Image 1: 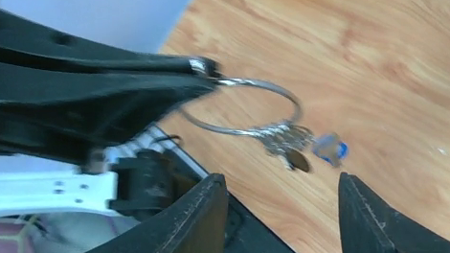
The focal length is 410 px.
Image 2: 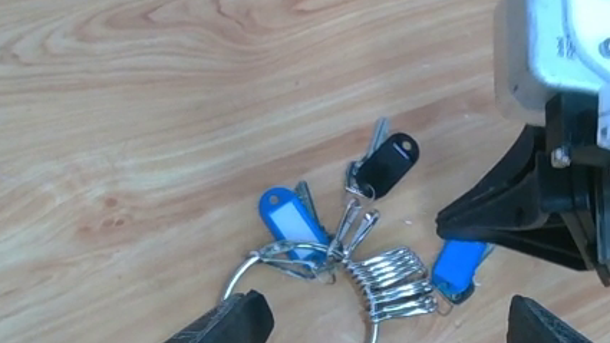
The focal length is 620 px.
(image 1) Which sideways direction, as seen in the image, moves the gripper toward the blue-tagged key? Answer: right
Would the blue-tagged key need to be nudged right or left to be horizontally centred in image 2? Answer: left
